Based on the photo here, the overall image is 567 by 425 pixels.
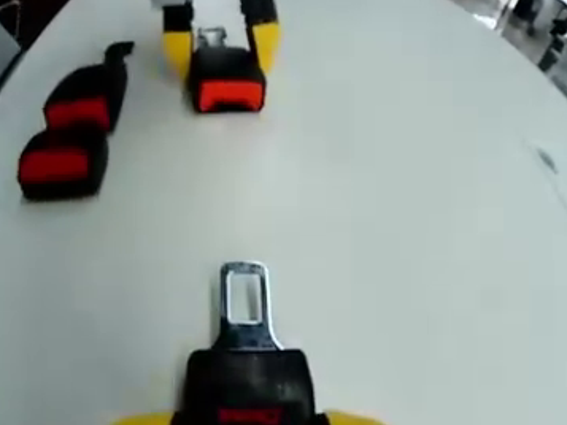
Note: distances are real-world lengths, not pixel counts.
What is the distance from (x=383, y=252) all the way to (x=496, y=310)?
0.304 feet

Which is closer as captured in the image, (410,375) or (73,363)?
(73,363)

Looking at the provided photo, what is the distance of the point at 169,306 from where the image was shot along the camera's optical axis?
0.477 ft

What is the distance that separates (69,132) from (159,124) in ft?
0.223

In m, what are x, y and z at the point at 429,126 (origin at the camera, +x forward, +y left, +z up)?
(0.290, -0.138, 0.085)

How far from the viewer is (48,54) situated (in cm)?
27.5

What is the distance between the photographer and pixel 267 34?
23.0 centimetres

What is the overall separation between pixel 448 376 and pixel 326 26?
16.45 inches

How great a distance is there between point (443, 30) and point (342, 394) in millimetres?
728

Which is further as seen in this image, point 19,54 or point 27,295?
point 19,54

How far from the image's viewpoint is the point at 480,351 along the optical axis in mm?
165

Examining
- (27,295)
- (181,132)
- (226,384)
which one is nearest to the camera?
(226,384)

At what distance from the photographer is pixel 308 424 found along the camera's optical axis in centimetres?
10.4

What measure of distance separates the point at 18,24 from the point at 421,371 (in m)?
1.995

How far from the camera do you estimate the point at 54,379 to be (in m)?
0.111

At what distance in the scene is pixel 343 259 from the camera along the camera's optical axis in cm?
18.1

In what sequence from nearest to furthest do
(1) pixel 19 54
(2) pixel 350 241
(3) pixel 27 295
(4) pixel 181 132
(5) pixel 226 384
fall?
(5) pixel 226 384
(3) pixel 27 295
(2) pixel 350 241
(4) pixel 181 132
(1) pixel 19 54

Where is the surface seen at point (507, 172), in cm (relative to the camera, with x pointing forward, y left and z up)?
(28.8, -23.0, 5.1)

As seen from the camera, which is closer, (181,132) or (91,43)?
(181,132)

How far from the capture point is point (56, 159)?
15.1 centimetres

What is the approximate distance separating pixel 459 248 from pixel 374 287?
8.1 cm

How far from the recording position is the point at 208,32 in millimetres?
307

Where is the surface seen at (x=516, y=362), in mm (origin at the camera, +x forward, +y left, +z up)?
(165, -158, -87)
